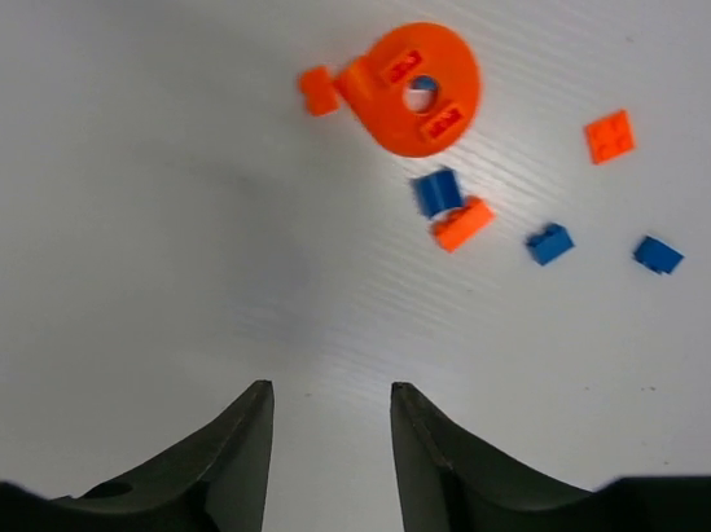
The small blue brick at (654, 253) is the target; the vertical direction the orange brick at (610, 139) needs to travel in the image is down.
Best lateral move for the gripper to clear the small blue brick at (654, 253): left.
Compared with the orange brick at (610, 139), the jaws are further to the left in the image.
